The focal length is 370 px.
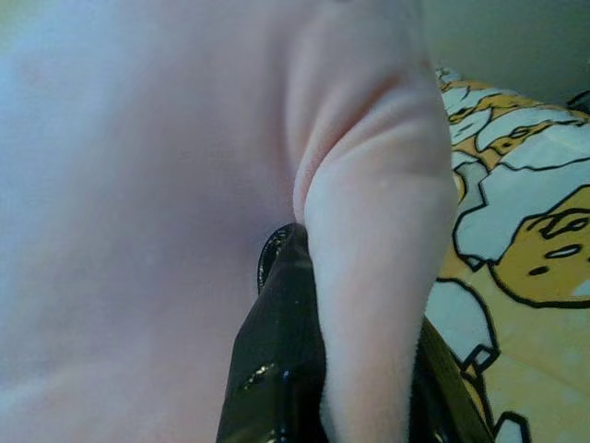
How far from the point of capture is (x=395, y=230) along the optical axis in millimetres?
63

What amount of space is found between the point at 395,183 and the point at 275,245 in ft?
0.107

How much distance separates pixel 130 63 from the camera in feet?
0.320

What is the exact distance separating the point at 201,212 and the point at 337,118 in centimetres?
4.5

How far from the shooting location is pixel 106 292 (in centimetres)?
10.2

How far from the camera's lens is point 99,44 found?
99 mm

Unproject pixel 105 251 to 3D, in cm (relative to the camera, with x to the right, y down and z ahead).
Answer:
(-5.1, 0.9, 10.1)

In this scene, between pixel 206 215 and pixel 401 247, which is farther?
pixel 206 215

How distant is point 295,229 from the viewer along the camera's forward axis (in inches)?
2.96

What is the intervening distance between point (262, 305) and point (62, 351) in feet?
0.241

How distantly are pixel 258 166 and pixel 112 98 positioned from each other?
0.043m

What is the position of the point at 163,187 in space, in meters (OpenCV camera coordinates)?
(-0.035, -0.008, 0.100)

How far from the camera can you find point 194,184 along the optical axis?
0.101 m

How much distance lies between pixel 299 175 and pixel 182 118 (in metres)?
0.037

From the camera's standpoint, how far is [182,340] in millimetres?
102

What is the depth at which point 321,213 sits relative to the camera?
0.232 ft

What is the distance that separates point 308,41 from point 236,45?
0.019 meters

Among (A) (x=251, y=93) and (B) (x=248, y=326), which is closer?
(B) (x=248, y=326)

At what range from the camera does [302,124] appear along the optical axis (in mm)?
89

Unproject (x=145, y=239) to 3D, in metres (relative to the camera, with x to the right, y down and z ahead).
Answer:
(-0.041, 0.006, 0.101)

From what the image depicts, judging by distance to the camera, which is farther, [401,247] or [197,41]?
[197,41]
